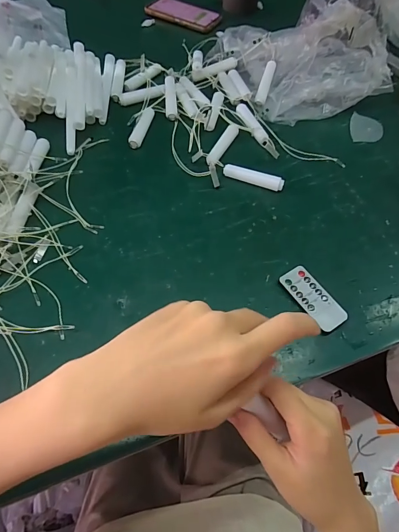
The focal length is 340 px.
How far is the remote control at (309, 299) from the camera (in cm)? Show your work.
Opposite edges: (289, 270), (338, 326)
Physical size across the line of sight ≈ 8.8 cm
Size in pixels = √((338 - 289)² + (326 - 270)²) = 74 px
Depth = focal length × physical size / size in pixels = 340 × 8.8 / 74 = 40.4 cm
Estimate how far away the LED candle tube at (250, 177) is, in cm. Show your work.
Opposite edges: (222, 169), (283, 186)
Physical size across the line of sight ≈ 9.2 cm
Size in pixels = √((283 - 222)² + (186 - 169)²) = 63 px
Depth = focal length × physical size / size in pixels = 340 × 9.2 / 63 = 49.7 cm
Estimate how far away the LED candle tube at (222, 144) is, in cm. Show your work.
Opposite edges: (236, 124), (208, 164)
Physical size across the line of sight ≈ 7.6 cm
Size in pixels = √((236 - 208)² + (164 - 124)²) = 49 px
Depth = focal length × physical size / size in pixels = 340 × 7.6 / 49 = 52.7 cm
